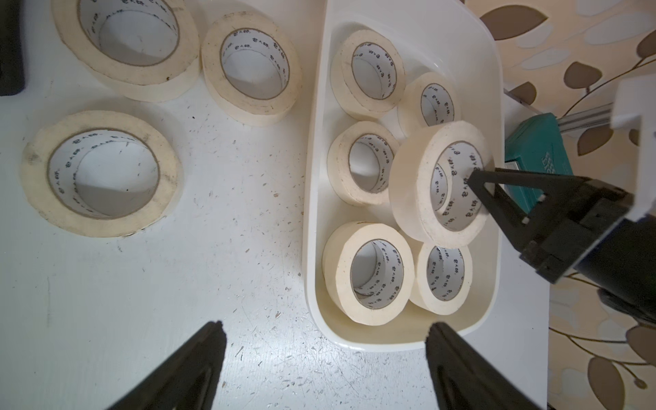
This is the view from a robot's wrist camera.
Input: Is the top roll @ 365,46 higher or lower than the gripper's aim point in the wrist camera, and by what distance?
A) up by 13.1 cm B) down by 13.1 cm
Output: A
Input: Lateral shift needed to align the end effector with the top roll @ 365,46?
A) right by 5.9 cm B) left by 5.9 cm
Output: A
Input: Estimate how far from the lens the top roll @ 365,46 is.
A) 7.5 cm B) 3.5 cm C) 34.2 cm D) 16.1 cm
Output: C
